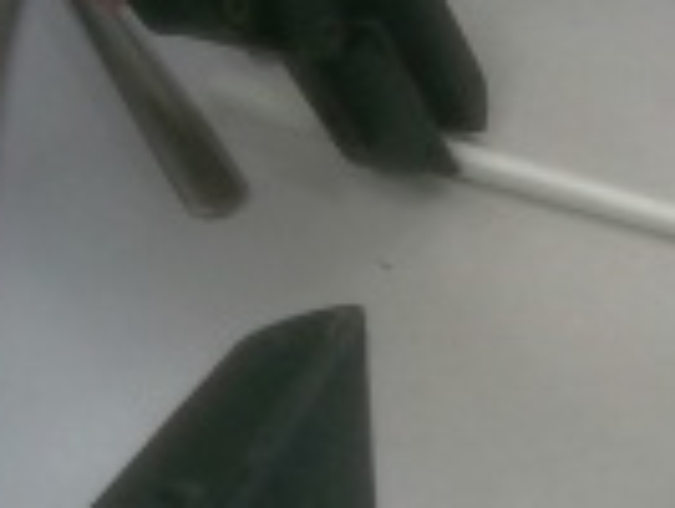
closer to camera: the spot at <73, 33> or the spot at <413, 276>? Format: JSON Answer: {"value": "spot at <413, 276>"}
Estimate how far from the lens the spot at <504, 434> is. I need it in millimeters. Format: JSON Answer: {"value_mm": 212}
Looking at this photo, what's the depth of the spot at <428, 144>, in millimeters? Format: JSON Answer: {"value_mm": 237}
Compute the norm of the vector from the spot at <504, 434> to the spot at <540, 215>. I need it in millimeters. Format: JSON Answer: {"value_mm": 53}
